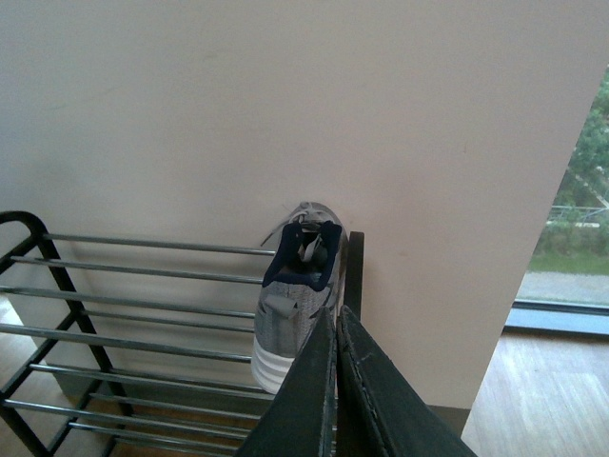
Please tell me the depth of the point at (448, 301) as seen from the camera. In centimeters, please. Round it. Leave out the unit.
58
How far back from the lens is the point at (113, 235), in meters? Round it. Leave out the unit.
0.59
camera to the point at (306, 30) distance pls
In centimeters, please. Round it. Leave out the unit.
41
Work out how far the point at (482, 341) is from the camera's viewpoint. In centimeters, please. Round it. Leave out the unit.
62
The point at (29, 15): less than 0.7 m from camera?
Yes.
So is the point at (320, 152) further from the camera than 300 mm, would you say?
Yes.
